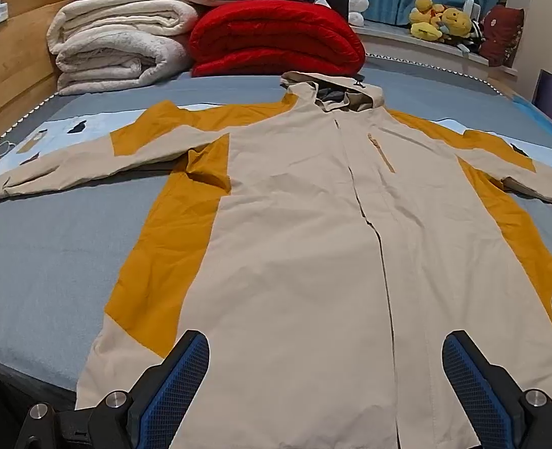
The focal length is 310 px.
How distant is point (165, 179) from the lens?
0.501 metres

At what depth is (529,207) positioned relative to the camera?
0.462 meters

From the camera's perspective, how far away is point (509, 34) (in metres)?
1.024

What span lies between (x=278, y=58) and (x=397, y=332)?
0.898 metres

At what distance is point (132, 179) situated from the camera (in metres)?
0.505

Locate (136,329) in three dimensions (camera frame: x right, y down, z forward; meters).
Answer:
(-0.144, 0.102, 0.282)

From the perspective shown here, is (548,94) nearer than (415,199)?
No

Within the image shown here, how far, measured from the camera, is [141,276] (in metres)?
0.320

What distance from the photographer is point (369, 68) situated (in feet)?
3.669

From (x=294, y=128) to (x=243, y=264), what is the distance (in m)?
0.354

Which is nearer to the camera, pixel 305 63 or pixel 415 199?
pixel 415 199

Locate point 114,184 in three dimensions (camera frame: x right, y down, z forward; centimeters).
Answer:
(-28.7, -7.3, 49.6)

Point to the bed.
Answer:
(24, 267)

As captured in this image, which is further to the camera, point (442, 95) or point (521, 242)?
point (442, 95)

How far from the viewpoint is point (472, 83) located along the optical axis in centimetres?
117.0

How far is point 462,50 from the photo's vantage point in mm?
1183

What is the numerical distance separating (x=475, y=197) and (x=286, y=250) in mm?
356

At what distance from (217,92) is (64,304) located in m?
0.688
